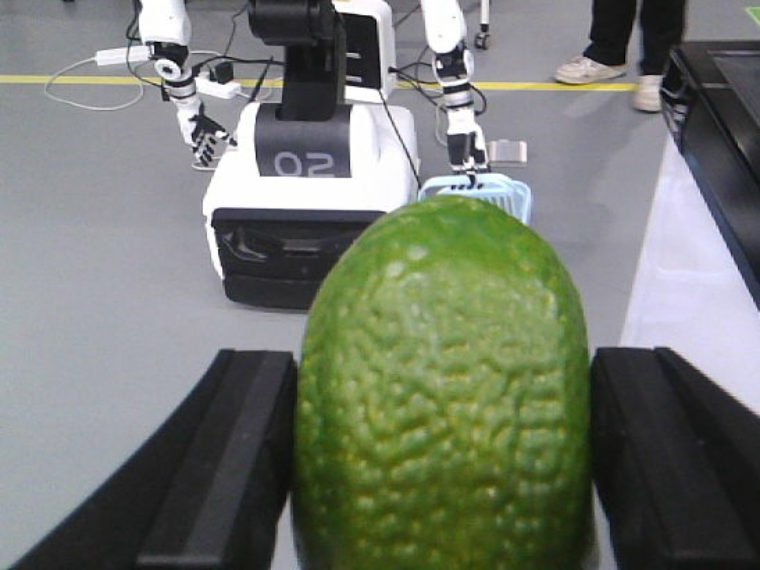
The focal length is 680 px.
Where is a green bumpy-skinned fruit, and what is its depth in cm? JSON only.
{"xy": [442, 452], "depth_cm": 9.8}
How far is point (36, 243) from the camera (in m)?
1.90
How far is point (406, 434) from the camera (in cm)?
9.9
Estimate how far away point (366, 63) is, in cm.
246.8
